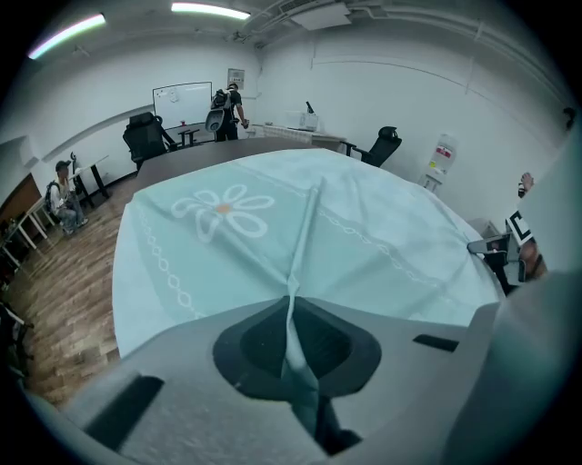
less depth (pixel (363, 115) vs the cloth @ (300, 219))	The cloth @ (300, 219).
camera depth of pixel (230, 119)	70.7 inches.
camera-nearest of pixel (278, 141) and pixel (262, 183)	Pixel (262, 183).
